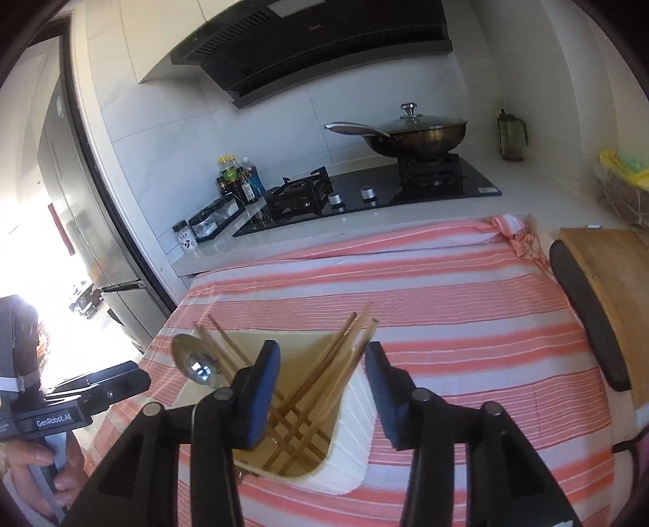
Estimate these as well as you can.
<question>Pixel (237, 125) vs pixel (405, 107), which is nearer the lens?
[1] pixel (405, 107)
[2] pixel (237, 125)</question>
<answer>1</answer>
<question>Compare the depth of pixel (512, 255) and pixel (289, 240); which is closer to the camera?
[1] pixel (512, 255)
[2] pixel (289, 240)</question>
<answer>1</answer>
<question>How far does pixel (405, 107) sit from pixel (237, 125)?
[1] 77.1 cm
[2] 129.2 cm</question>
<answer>1</answer>
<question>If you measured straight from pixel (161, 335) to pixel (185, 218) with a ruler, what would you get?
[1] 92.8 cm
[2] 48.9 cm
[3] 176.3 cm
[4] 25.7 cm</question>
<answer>2</answer>
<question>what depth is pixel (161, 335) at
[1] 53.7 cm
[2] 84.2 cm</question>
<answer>1</answer>
